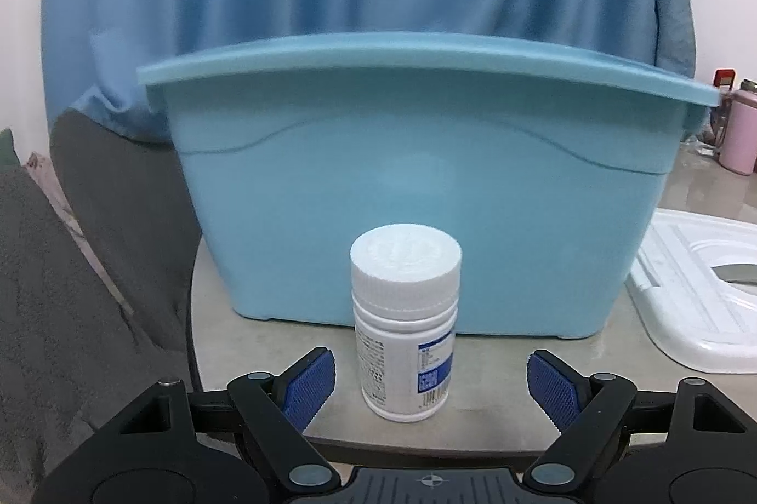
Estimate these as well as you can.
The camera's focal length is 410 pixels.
- Please work out how wide the white pill bottle is. Tell me briefly.
- 4.3 cm
- How far from the camera would you say the white bin lid at pixel (747, 339) is? Answer in a sentence.
- Its depth is about 23.5 cm.
- Judging from the image, how far is the light blue plastic bin at pixel (534, 151) from the white bin lid at pixel (747, 339)? Tell me briefly.
- ~22.2 cm
- the depth at the white pill bottle? Answer in a sentence.
- That's 16.2 cm.
